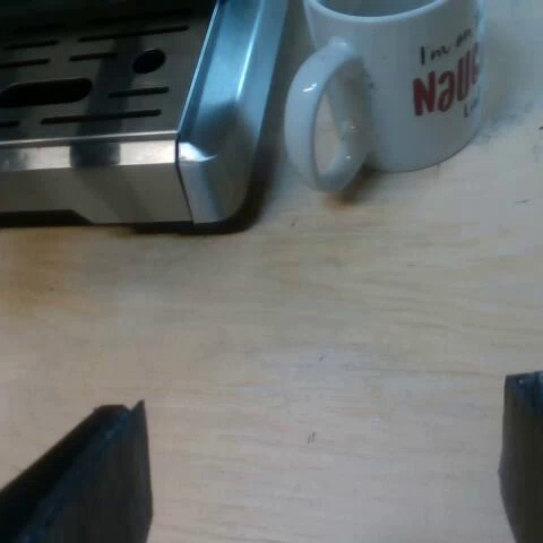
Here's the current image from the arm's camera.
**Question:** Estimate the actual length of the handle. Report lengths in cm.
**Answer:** About 7 cm.

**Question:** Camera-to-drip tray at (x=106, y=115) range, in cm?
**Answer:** 35 cm from the camera.

